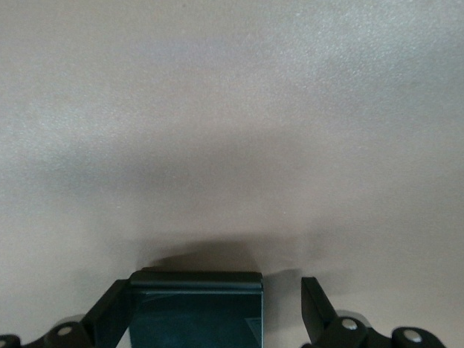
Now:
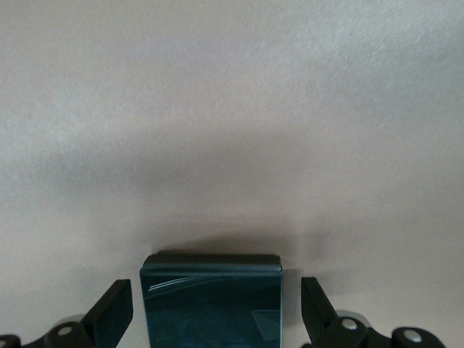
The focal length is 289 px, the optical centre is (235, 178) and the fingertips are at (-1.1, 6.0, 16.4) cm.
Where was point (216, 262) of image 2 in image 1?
[200, 278]
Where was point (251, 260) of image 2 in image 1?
[232, 277]
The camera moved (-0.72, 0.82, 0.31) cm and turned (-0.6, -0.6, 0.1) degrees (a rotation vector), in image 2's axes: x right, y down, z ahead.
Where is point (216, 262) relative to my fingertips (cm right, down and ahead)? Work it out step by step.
In image 1: (200, 278)
Lens distortion: small
Corrected for the turn = (200, 278) rotated by (0.6, 0.6, -0.1) degrees = (203, 275)
Disparity in x = 203 - 216 = -13 px
Pixels from centre = 203 - 235 = -32 px
Depth = (focal length * move right - pixels from centre * move ahead) / disparity = (289 * (-0.72) - (-32) * 0.31) / (-13) = (-208.08 - (-9.92)) / (-13) = -198.16 / (-13) = 15.2 cm
Right of the camera = (x - centre x) * depth / focal length = (216 - 235) * 15.2 / 289 = -1.0 cm
Down from the camera = (y - centre y) * depth / focal length = (262 - 178) * 15.2 / 289 = 4.4 cm
From the fingertips = (right, down, depth) - fingertips = (-1.0, 4.4, 15.2) - (-1.1, 6.0, 16.4) = (0.1, -1.6, -1.2) cm
Between the fingers? maybe
